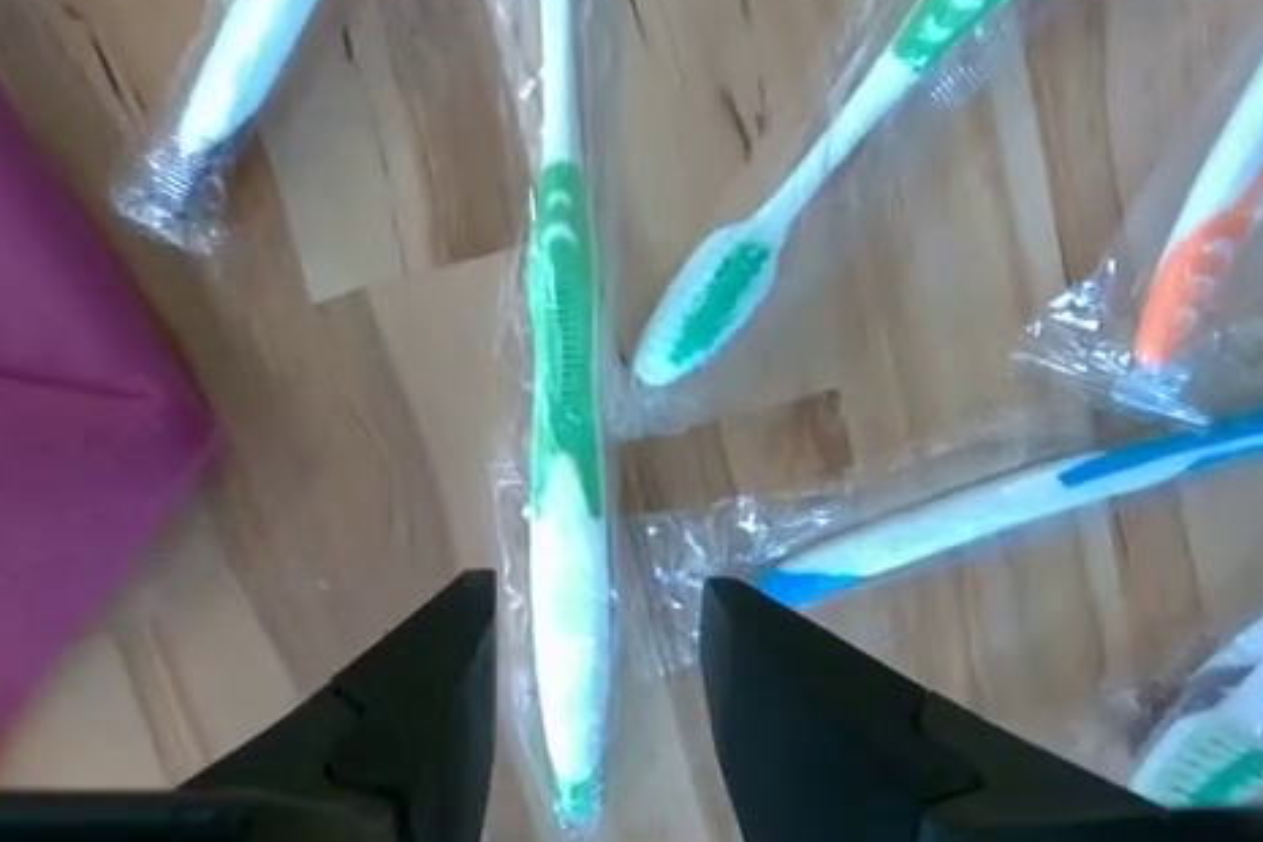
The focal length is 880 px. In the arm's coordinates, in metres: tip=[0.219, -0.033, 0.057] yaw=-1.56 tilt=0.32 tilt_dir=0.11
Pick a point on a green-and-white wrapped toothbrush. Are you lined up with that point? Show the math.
Green-and-white wrapped toothbrush: pixel (560, 473)
Where the gripper would land: (590, 572)
Gap right in the picture ≈ -0.006 m
Gap up in the picture ≈ 0.018 m
Picture right, in the arm's axes = (cos(yaw), sin(yaw)) = (cos(-1.56), sin(-1.56)) = (0.011, -1.000)
Picture up, in the arm's axes = (-sin(yaw), cos(yaw)) = (1.000, 0.011)
Move = gap right · picture right + gap up · picture up = -0.006 · (0.011, -1.000) + 0.018 · (1.000, 0.011) = (0.018, 0.006) m
Target = tip + move = (0.219, -0.033) + (0.018, 0.006) = (0.237, -0.027) m
Length of the move = √(0.018² + 0.006²) = 0.019 m
Lined up (within 0.02 m)? 0.019 < 0.02, so yes
